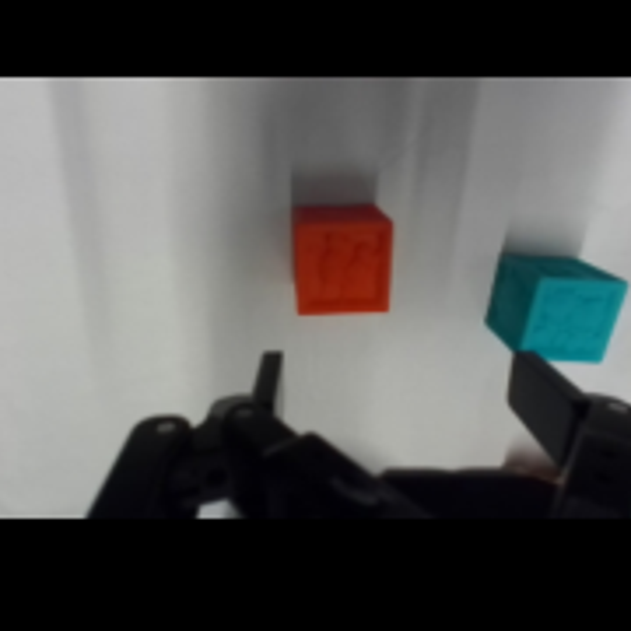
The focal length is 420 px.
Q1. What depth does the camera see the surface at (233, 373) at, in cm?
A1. approx. 31.7 centimetres

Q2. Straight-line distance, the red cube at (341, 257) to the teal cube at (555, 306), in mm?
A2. approx. 133 millimetres

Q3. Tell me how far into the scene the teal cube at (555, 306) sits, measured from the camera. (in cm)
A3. approx. 25.2 centimetres

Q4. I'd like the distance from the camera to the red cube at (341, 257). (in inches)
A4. approx. 9.4 inches

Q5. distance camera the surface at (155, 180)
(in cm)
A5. approx. 26.5 centimetres

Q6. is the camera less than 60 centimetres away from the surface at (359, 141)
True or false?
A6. true

